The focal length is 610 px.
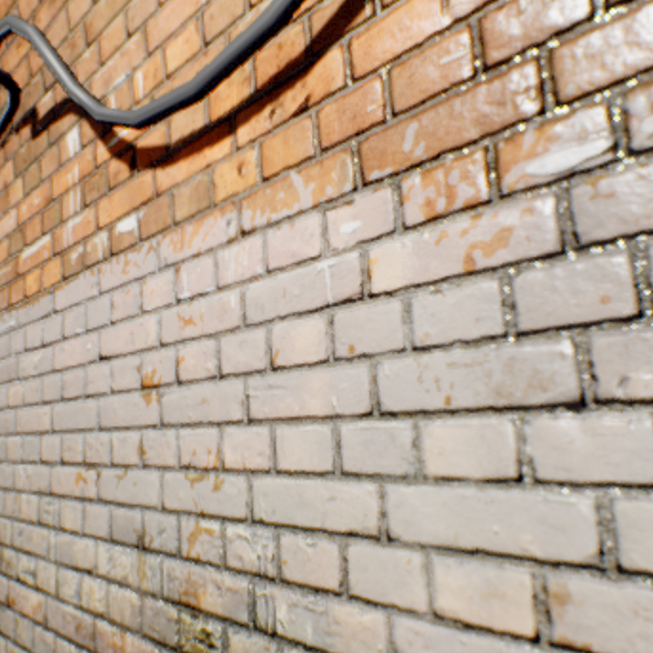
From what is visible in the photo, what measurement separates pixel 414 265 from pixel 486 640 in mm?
513

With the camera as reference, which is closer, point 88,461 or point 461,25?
point 461,25

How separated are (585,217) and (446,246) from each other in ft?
0.62

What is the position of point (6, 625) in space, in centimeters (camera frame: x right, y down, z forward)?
(-105, 98, 189)

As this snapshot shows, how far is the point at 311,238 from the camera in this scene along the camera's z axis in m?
1.09

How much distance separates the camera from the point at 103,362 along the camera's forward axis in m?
1.58

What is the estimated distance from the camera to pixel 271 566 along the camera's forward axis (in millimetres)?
1087

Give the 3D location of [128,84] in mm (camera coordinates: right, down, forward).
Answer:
(-533, -644, 1563)

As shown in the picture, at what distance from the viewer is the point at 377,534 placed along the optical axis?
3.09 ft

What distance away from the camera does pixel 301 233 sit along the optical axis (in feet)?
3.62

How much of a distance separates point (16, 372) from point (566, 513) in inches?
73.5

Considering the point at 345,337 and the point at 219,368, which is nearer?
the point at 345,337

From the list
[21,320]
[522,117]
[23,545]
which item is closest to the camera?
[522,117]

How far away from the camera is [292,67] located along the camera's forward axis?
3.75 feet

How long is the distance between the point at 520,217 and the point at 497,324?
0.14 metres

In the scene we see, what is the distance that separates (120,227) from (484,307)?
3.51 ft

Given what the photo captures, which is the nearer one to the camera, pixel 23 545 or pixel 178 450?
pixel 178 450

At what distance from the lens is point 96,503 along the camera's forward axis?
5.09ft

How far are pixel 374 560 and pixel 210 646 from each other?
0.47 metres

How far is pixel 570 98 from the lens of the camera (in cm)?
80

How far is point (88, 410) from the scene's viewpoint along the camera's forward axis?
162 cm

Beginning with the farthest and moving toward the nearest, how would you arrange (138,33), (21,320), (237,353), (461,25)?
(21,320)
(138,33)
(237,353)
(461,25)

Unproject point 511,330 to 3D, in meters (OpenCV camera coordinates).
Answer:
(0.23, 0.00, 0.83)
